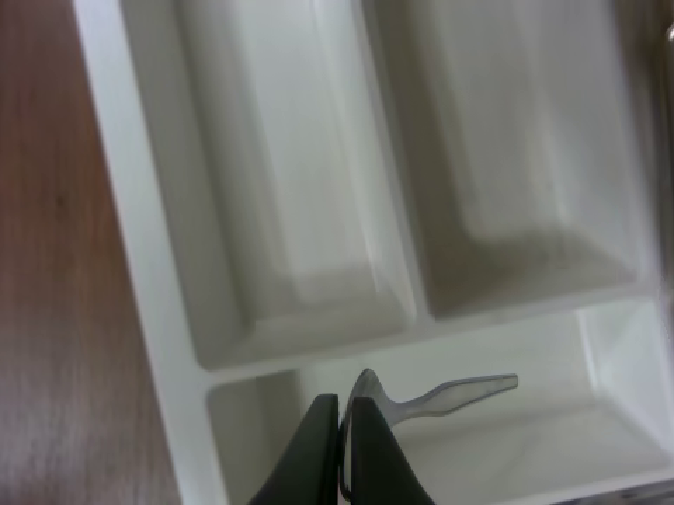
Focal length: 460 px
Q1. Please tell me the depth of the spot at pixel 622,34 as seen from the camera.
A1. around 23 centimetres

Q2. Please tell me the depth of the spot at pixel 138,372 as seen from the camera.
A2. around 25 centimetres

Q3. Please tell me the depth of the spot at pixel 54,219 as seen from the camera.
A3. around 25 centimetres

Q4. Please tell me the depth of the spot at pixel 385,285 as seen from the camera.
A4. around 24 centimetres

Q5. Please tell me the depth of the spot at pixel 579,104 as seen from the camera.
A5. around 22 centimetres

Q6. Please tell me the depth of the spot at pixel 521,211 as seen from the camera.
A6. around 24 centimetres

